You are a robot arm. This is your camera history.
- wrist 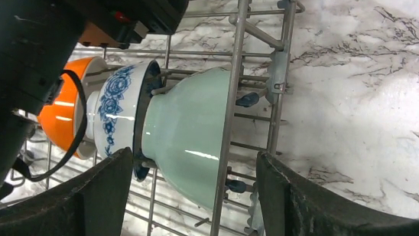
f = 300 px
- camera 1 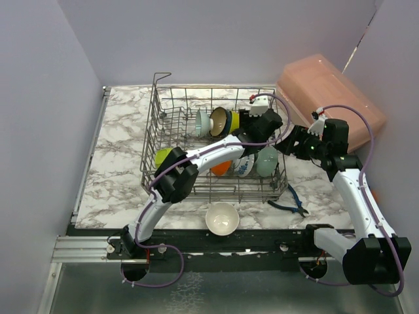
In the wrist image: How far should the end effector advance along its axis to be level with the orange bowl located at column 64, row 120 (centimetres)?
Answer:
That'd be 10.6 centimetres.
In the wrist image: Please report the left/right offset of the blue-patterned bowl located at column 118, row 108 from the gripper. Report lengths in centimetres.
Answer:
My estimate is 6.4 centimetres to the left.
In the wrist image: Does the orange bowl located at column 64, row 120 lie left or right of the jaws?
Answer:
Left, as far as I can tell.
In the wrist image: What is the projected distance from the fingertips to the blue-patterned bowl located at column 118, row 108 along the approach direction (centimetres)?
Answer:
Around 8.3 centimetres forward.
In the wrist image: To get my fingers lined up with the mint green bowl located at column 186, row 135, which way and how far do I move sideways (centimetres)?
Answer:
Just about 0.6 centimetres to the left.
